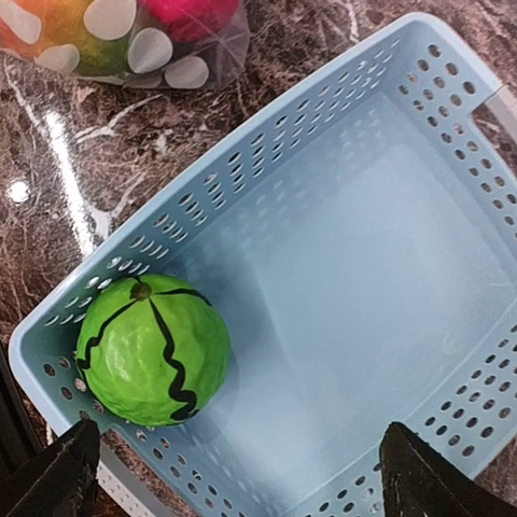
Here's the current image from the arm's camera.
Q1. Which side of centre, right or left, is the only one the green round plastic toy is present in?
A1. left

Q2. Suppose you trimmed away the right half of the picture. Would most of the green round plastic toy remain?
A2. yes

